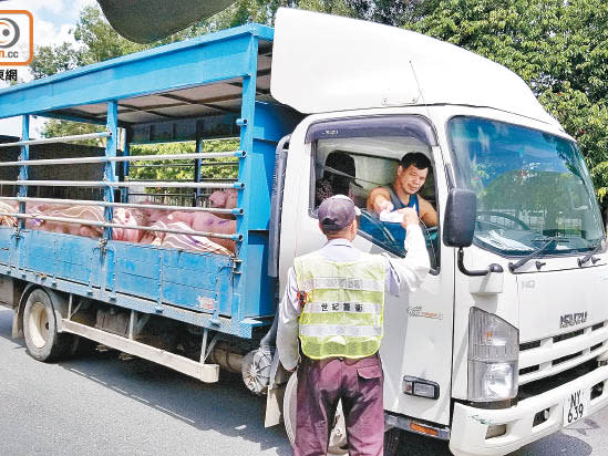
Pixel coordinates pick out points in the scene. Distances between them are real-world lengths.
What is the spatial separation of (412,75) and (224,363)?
2.57 metres

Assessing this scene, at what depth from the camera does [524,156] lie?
3666 mm

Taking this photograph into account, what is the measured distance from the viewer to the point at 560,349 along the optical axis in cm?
343

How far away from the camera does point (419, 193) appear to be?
11.2 ft

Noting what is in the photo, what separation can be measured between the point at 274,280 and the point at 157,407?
69.2 inches

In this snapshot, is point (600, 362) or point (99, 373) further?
point (99, 373)

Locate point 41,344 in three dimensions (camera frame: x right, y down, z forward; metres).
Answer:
(-2.87, 1.28, 6.38)

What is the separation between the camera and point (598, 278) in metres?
3.73

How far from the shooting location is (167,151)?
43.0 ft

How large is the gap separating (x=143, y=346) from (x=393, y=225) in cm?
250

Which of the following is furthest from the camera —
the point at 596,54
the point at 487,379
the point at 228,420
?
the point at 596,54

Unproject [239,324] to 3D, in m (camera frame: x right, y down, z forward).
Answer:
(-0.44, 0.66, 3.98)

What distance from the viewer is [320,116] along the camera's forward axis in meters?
3.88

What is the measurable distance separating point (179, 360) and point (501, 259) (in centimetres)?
253

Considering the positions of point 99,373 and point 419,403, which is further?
point 99,373

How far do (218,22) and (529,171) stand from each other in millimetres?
9662

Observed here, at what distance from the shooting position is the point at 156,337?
507 cm

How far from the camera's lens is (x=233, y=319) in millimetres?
4014

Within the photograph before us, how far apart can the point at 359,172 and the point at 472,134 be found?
716mm

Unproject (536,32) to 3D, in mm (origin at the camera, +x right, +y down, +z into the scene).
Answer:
(4420, -3715, 11211)

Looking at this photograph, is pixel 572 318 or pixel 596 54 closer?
pixel 572 318

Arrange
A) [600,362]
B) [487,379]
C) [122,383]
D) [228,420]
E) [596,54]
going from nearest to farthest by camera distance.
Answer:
[487,379], [600,362], [228,420], [122,383], [596,54]

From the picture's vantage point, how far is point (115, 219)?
214 inches
